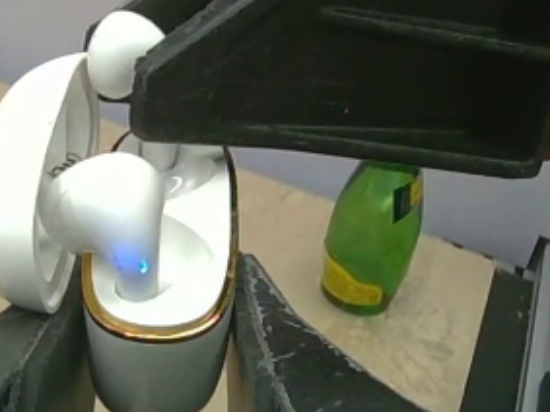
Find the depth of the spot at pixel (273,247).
~0.671 m
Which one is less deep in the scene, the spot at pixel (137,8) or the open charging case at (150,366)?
the open charging case at (150,366)
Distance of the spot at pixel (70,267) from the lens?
~0.111 m
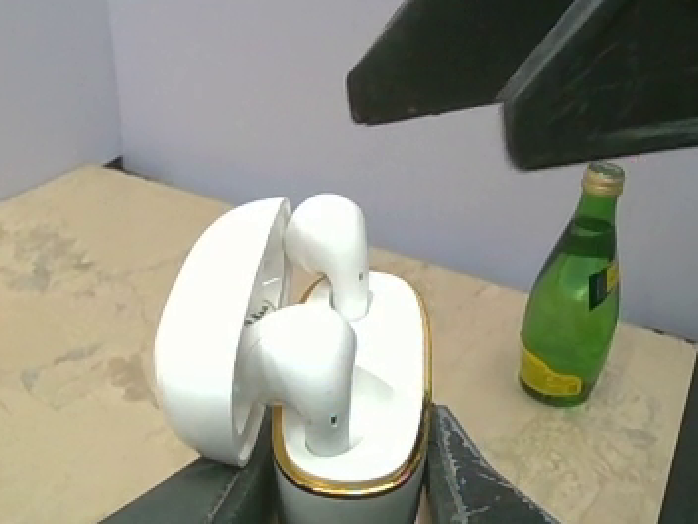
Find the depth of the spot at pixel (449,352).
~0.644 m
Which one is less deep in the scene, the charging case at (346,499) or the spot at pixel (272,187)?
the charging case at (346,499)
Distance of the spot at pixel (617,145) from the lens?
~0.123 m
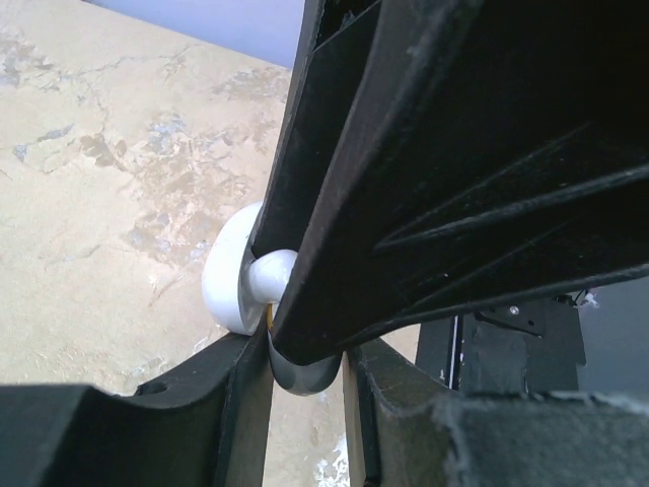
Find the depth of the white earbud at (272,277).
~0.103 m
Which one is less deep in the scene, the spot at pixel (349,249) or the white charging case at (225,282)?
the spot at pixel (349,249)
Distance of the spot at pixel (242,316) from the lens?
~0.100 m
